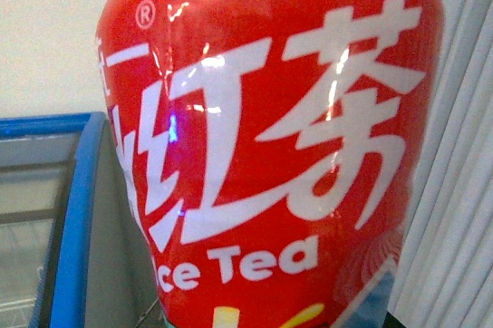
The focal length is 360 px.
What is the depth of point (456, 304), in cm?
49.5
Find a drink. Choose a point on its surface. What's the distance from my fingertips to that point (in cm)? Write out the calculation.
Where the fingertips would meet: at (257, 274), depth ~ 10.0 cm
Drink: at (274, 152), depth ~ 5.5 cm
Ahead = object depth - fingertip depth = 5.5 - 10.0 = -4.5 cm
Right of the fingertips ~ -0.1 cm
Down from the fingertips ~ -2.9 cm
Distance = sqrt(ahead**2 + right**2 + down**2) = sqrt((-4.5)**2 + (-0.1)**2 + (-2.9)**2) = 5.4 cm
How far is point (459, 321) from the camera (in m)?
0.491
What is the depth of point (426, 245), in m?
0.548
